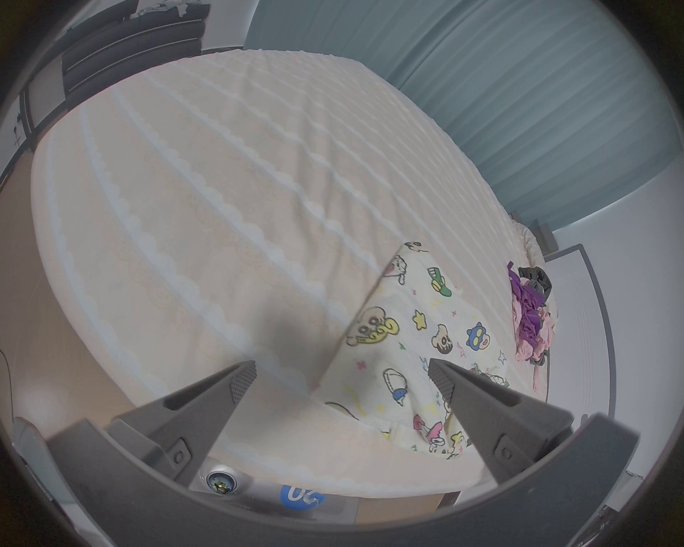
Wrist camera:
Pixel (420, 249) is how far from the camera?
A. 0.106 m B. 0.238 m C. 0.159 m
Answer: B
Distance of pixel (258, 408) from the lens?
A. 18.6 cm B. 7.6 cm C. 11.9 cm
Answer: C
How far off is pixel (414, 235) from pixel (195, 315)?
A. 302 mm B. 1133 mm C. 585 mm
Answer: A
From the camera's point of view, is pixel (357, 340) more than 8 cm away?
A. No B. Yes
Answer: B
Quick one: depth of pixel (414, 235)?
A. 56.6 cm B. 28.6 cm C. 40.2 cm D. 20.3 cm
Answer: B
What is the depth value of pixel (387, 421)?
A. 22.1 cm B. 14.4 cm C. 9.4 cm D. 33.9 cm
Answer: B
